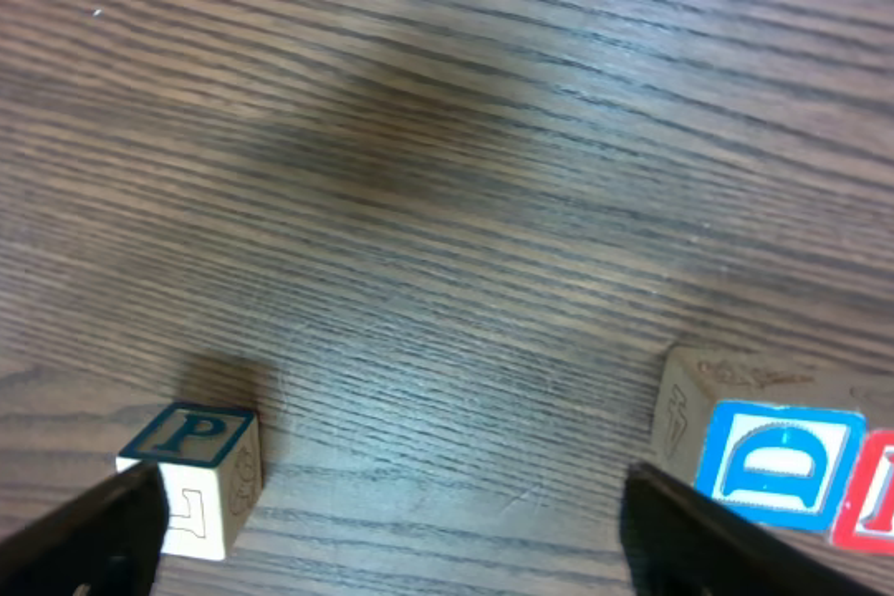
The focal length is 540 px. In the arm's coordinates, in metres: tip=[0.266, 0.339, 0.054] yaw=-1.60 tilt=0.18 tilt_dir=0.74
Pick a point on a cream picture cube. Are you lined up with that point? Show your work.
Cream picture cube: pixel (199, 439)
Where the gripper would land: (419, 356)
Gap right in the picture ~ -0.060 m
Gap up in the picture ~ -0.023 m
Picture right, in the arm's axes = (cos(yaw), sin(yaw)) = (cos(-1.60), sin(-1.60)) = (-0.029, -1.000)
Picture up, in the arm's axes = (-sin(yaw), cos(yaw)) = (1.000, -0.029)
Move = gap right * picture right + gap up * picture up = -0.060 * (-0.029, -1.000) + (-0.023) * (1.000, -0.029) = (-0.021, 0.061) m
New position = tip + move = (0.266, 0.339) + (-0.021, 0.061) = (0.245, 0.400) m
Length of the move = sqrt((-0.021)**2 + 0.061**2) = 0.065 m
Lined up (within 0.02 m)? 0.065 >= 0.02, so no
